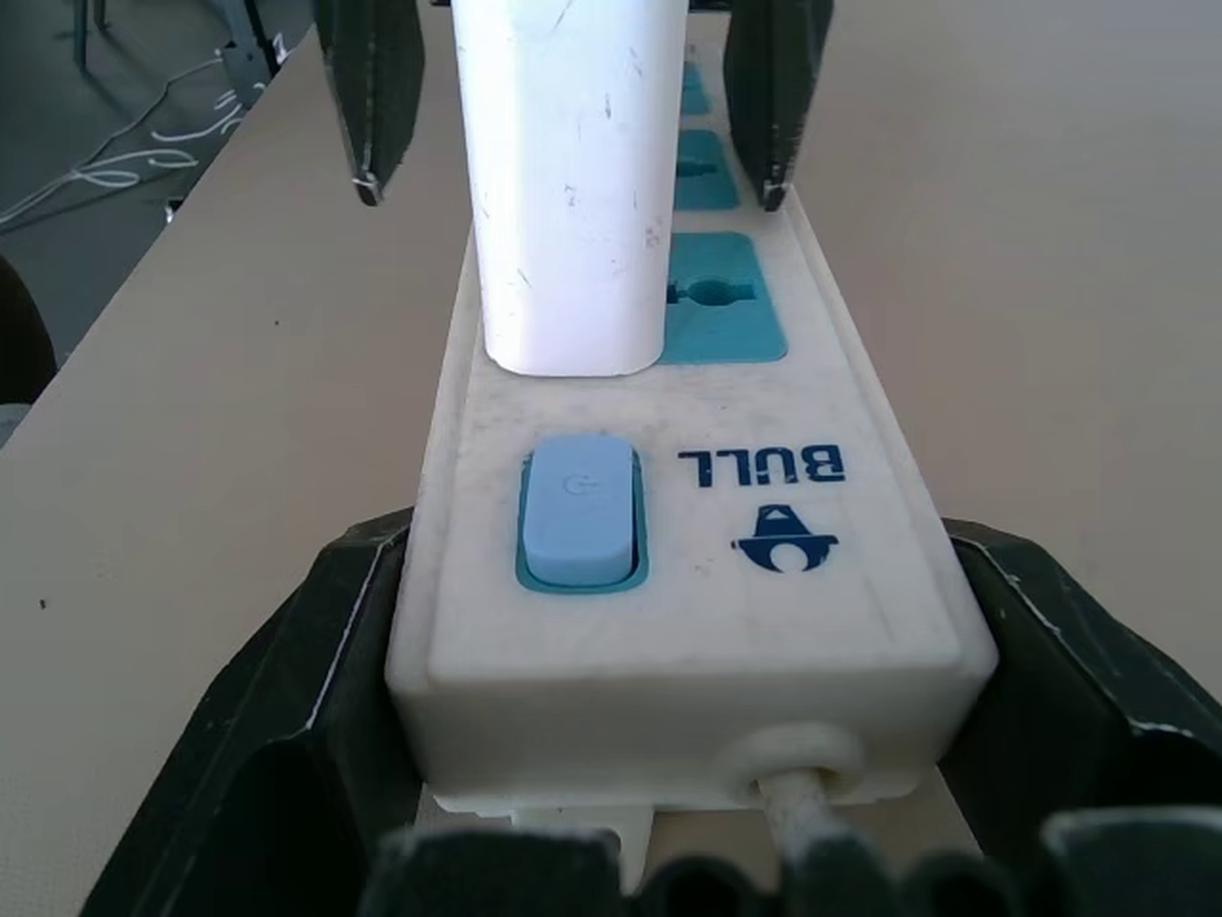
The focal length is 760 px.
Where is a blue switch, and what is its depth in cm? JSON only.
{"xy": [579, 511], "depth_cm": 7.3}
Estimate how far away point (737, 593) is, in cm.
7.0
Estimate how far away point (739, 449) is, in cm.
8.4
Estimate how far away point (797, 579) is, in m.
0.07
